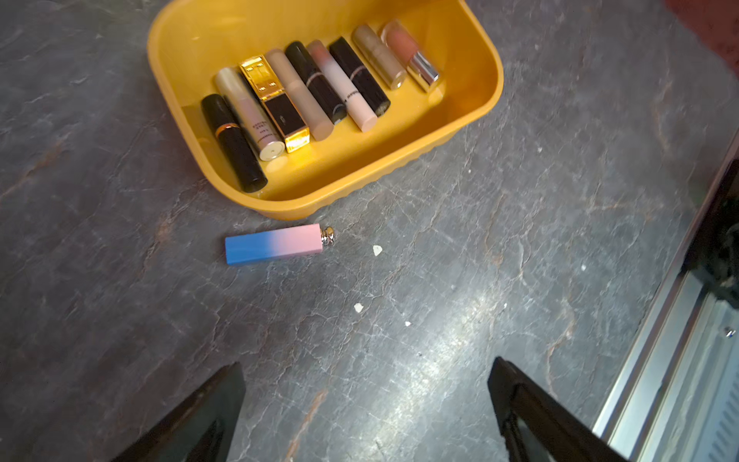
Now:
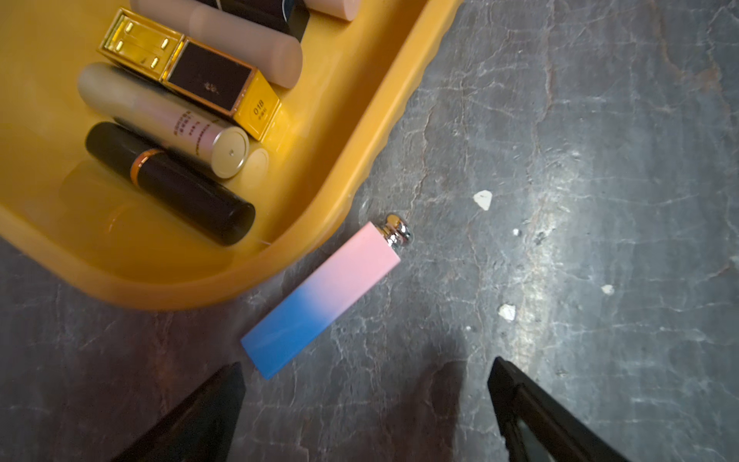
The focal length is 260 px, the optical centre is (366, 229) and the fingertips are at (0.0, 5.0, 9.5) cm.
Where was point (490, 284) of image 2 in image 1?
[357, 290]
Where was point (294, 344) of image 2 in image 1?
[250, 256]
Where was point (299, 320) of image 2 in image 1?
[258, 247]
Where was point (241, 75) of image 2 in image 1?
[299, 124]
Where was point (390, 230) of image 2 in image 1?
[325, 234]
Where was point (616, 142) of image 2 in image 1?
[446, 261]
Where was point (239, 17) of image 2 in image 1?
[313, 97]
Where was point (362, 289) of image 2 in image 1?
[297, 250]
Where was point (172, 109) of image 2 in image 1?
[258, 116]
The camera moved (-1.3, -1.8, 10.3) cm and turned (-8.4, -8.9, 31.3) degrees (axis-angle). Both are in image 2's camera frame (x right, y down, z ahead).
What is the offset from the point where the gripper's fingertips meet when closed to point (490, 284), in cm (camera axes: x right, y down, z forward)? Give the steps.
In image 1: (357, 290)
Lens distortion: small
Corrected for the turn = (357, 290) rotated by (8.4, 8.9, -31.3) degrees = (418, 238)
Shift in x = 418 - 490 = -72 px
Pixels from centre = 418 - 366 = 52 px
Depth = (focal length * move right - pixels from centre * move ahead) / shift = (260 * (-1.3) - 52 * 10.3) / (-72) = (-338 - 535.6) / (-72) = -873.6 / (-72) = 12.1 cm
Right of the camera: about 5.7 cm
Down from the camera: about 2.4 cm
From the fingertips = (right, down, depth) - fingertips = (5.7, 2.4, 12.1) - (0.0, 5.0, 9.5) = (5.7, -2.6, 2.6) cm
Between the fingers? no
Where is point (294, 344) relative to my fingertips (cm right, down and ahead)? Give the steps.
In image 1: (250, 256)
Lens distortion: small
Corrected for the turn = (250, 256) rotated by (8.4, 8.9, -31.3) degrees = (314, 261)
Shift in y = 261 - 344 = -83 px
Pixels from centre = 261 - 229 = 32 px
Depth = (focal length * move down - pixels from centre * move ahead) / shift = (260 * (-1.8) - 32 * 10.3) / (-83) = (-468 - 329.6) / (-83) = -797.6 / (-83) = 9.6 cm
Right of the camera: about -2.7 cm
Down from the camera: about 4.0 cm
From the fingertips = (right, down, depth) - fingertips = (-2.7, 4.0, 9.6) - (0.0, 5.0, 9.5) = (-2.7, -1.0, 0.1) cm
Between the fingers? maybe
